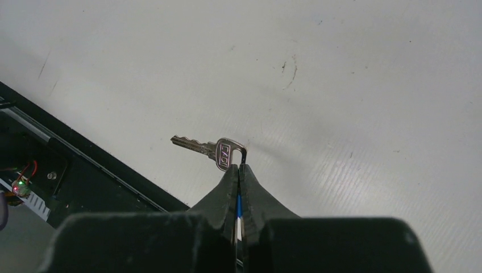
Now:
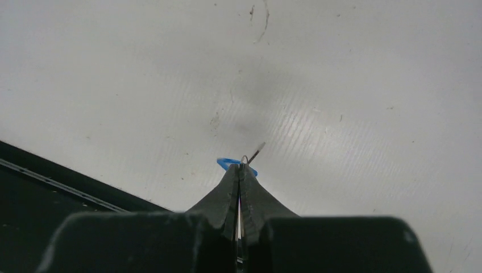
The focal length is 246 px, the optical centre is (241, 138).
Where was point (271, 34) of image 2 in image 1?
[297, 83]
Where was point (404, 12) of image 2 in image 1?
[410, 73]
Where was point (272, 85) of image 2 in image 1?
[294, 122]
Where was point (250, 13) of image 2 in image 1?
[283, 67]
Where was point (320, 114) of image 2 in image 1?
[333, 150]
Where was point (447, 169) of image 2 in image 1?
[454, 214]
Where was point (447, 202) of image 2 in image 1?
[456, 248]
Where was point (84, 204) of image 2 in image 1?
[138, 199]
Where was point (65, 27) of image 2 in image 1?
[150, 69]
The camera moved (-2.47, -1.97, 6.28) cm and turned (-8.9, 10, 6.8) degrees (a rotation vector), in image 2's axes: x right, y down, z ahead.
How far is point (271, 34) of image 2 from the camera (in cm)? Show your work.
In image 1: (297, 83)
Lens distortion: small
Corrected for the turn = (297, 83) rotated by (8.9, -10, -6.8) degrees = (245, 39)
Parallax in x = 245 − 271 = -26 px
Pixels from centre = 245 − 241 = 4 px
Depth = (focal length × move right − pixels from centre × move ahead) ÷ parallax = (246 × (-2.47) − 4 × 6.28) ÷ (-26) = (-607.62 − 25.12) ÷ (-26) = -632.74 ÷ (-26) = 24.3 cm
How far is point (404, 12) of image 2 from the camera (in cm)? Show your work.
In image 1: (410, 73)
Lens distortion: small
Corrected for the turn = (410, 73) rotated by (8.9, -10, -6.8) degrees = (350, 22)
Parallax in x = 350 − 404 = -54 px
Pixels from centre = 350 − 241 = 109 px
Depth = (focal length × move right − pixels from centre × move ahead) ÷ parallax = (246 × (-2.47) − 109 × 6.28) ÷ (-54) = (-607.62 − 684.52) ÷ (-54) = -1292.14 ÷ (-54) = 23.9 cm
